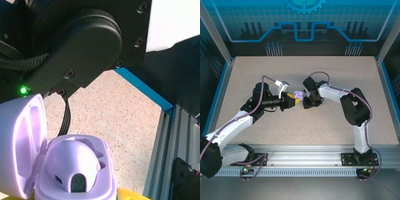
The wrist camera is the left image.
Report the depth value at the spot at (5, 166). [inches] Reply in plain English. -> Along the camera's viewing axis, the spot at (5, 166) is 2.4 in out.
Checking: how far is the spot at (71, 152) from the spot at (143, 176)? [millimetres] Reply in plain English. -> The distance of the spot at (71, 152) from the spot at (143, 176) is about 461 mm.
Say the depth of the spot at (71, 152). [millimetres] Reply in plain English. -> From the lens, the spot at (71, 152) is about 66 mm away.
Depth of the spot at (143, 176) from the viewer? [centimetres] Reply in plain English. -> From the viewpoint of this photo, the spot at (143, 176) is 50.3 cm away.
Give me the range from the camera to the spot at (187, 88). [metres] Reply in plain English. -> From the lens, the spot at (187, 88) is about 0.748 m away.
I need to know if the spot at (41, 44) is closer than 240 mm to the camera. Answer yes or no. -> Yes
